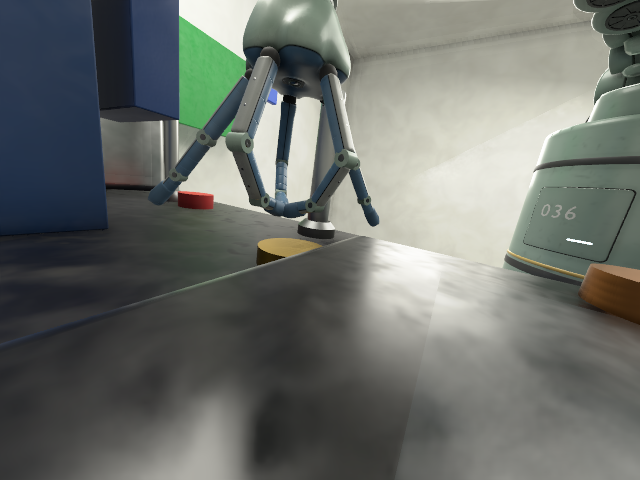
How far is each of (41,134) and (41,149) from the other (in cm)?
1.3

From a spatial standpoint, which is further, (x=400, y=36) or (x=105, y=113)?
(x=400, y=36)

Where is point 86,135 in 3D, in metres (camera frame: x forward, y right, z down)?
(0.230, -0.237, -0.106)

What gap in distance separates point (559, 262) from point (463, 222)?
11.369ft

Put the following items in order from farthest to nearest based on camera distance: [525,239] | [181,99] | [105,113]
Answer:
[181,99] → [525,239] → [105,113]

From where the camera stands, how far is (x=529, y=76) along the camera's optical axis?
2.854 m

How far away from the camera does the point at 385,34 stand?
10.555 feet

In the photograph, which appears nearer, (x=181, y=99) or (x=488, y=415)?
(x=488, y=415)

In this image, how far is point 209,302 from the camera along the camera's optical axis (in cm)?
8.0

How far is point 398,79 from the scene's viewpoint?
11.843 feet

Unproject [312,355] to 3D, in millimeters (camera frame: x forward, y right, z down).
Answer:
(62, -2, 31)

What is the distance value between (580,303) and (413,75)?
14.522ft

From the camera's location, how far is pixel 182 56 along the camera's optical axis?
1546 mm

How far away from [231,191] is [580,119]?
13.541ft

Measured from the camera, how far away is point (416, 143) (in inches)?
141.53

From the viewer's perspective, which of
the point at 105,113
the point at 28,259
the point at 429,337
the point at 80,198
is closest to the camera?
the point at 429,337

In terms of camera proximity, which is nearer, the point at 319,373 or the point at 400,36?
the point at 319,373

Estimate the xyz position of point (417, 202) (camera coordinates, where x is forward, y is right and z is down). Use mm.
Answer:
(3696, 1586, -610)

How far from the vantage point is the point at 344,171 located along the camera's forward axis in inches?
7.08

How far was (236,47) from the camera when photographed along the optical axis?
6.941 feet

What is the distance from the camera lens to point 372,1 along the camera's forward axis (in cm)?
269.7

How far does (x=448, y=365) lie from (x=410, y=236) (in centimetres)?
403.7

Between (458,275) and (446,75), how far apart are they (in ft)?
14.154
